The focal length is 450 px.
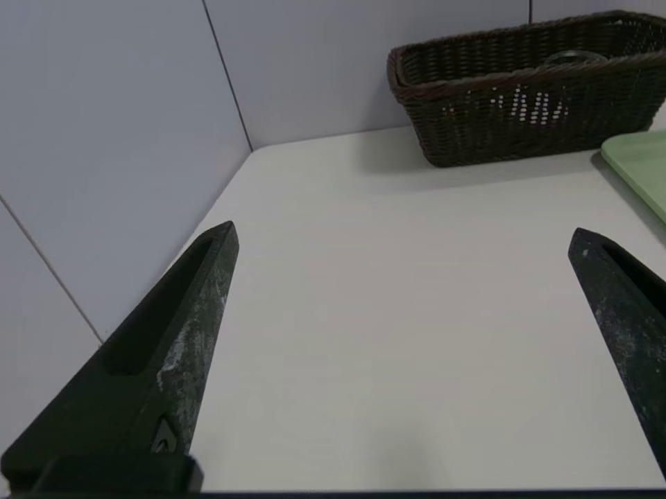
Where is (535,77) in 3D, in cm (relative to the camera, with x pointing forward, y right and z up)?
(39.0, 18.4, 15.7)

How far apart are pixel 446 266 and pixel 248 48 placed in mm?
430

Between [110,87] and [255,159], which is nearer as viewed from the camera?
[110,87]

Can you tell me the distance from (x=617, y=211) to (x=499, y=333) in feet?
0.548

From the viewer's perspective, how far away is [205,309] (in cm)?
9.8

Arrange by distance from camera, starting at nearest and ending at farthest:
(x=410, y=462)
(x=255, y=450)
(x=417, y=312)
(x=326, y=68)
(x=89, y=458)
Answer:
(x=89, y=458) → (x=410, y=462) → (x=255, y=450) → (x=417, y=312) → (x=326, y=68)

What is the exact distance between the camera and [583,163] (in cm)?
41.6

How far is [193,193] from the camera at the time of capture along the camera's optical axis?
1.680 ft

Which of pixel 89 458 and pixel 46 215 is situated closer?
pixel 89 458

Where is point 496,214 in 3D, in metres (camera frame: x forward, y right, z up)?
(0.378, 0.143, 0.030)

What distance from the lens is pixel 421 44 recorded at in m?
0.549

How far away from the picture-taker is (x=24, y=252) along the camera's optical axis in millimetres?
300

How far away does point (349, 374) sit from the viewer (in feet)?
0.888

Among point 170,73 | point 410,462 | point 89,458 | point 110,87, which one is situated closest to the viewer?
point 89,458

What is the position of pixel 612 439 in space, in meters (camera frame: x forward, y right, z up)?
(0.198, 0.131, -0.089)

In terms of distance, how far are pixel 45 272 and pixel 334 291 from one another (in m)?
0.195

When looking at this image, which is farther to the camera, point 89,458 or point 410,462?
point 410,462

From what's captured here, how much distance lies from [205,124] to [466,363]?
434mm

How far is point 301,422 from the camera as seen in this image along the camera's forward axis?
251 millimetres

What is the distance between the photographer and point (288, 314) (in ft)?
1.095

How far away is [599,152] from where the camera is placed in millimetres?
426

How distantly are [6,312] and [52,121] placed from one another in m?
0.137

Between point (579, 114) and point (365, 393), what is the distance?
1.159 ft
